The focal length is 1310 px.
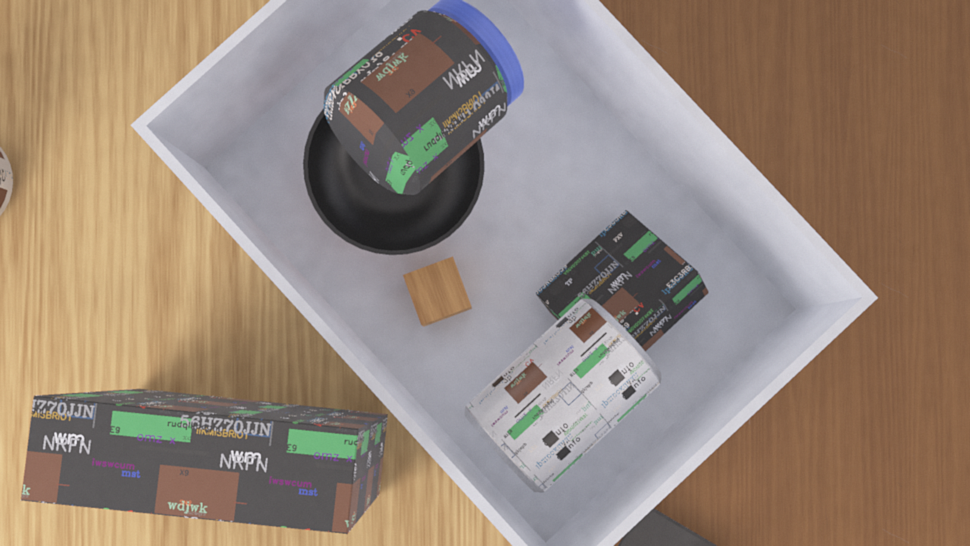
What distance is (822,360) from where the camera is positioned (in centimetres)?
95.2

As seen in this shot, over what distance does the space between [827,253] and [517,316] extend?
24.9cm

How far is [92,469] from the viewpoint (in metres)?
0.720

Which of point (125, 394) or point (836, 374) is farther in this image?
point (836, 374)

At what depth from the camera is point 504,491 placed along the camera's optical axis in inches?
37.00

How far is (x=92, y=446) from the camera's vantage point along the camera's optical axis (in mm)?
721

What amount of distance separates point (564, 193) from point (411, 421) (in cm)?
25.2

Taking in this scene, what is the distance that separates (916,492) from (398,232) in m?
0.419

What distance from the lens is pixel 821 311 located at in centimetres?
85.6

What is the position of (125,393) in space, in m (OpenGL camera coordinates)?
(-0.233, -0.078, -0.847)

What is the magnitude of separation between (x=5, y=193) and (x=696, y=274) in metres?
0.494

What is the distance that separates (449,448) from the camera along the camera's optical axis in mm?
846

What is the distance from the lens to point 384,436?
935 mm

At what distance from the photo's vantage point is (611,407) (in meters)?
0.811

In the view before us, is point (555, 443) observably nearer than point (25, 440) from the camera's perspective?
Yes

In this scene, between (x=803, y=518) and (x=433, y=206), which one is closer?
(x=433, y=206)

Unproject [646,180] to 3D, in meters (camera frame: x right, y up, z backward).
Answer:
(0.118, 0.068, -0.956)
